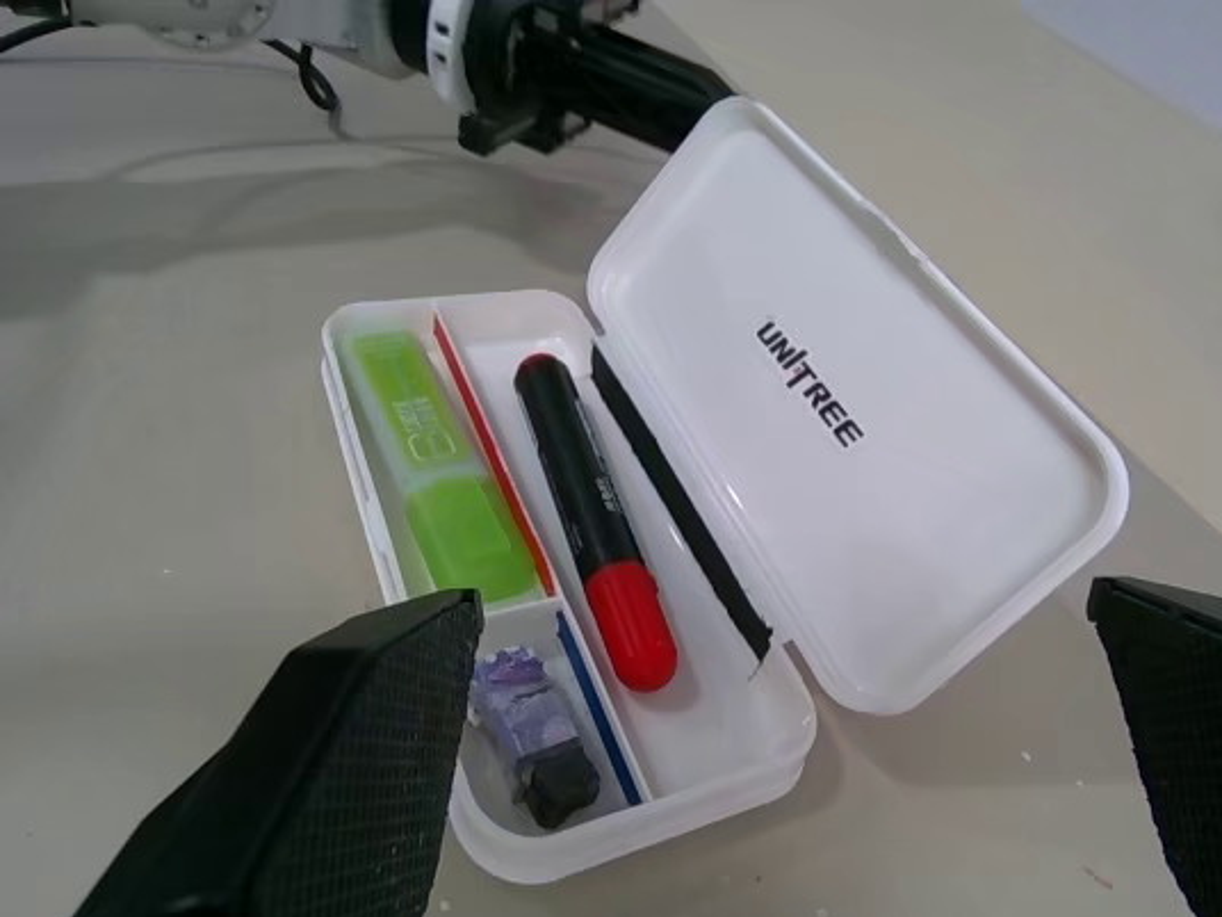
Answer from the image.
need width of the red marker seen at (598, 532)
Answer: 1.8 cm.
Could you figure out which of the red marker seen at (598, 532) and the small grey-purple stub seen at (527, 742) is farther away?
Answer: The red marker.
